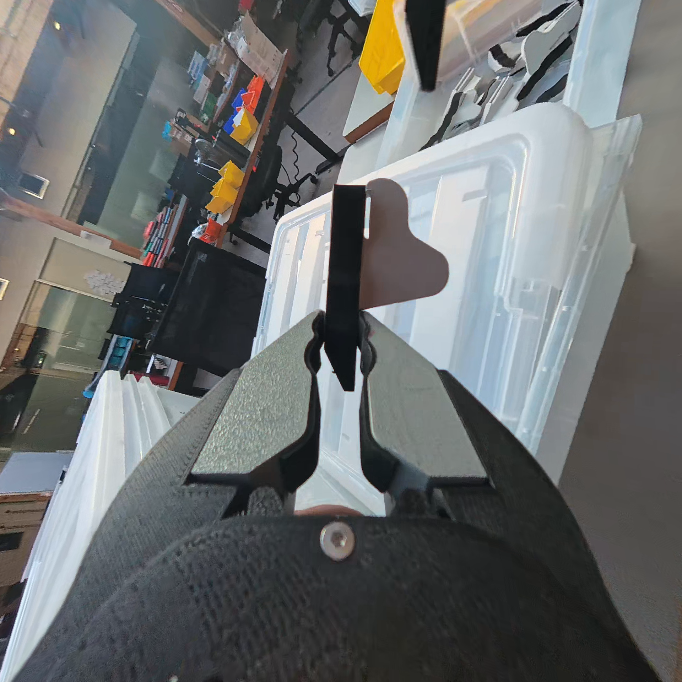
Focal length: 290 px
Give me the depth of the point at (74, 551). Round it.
About 0.21 m
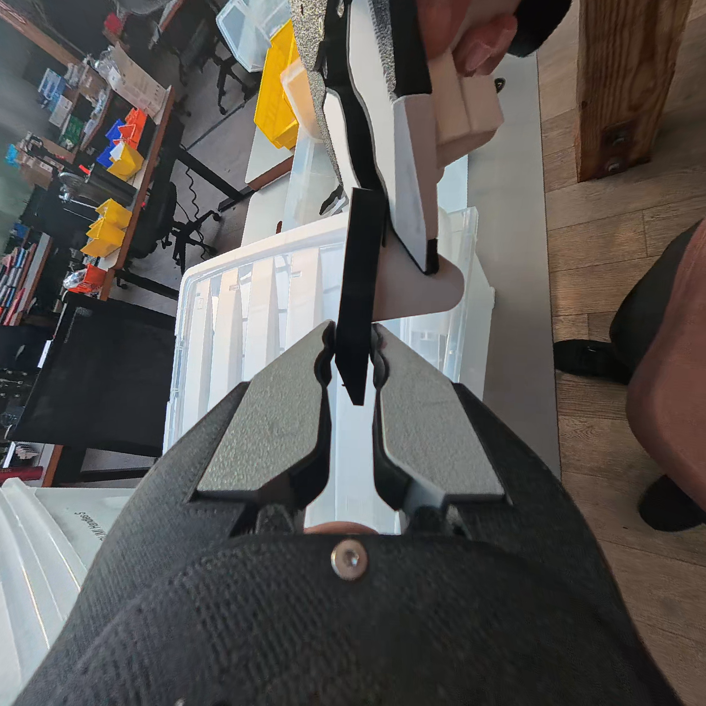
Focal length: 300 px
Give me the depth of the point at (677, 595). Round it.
About 0.72 m
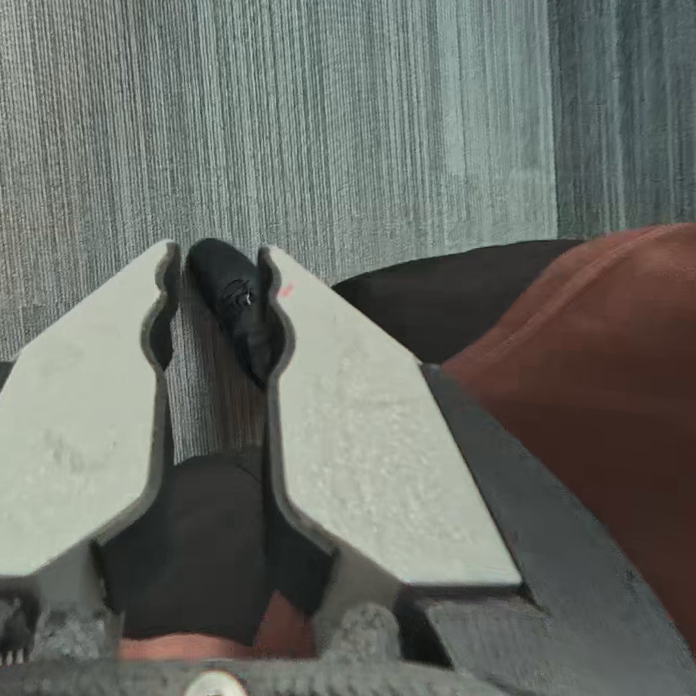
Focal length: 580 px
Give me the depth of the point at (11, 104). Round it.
About 0.81 m
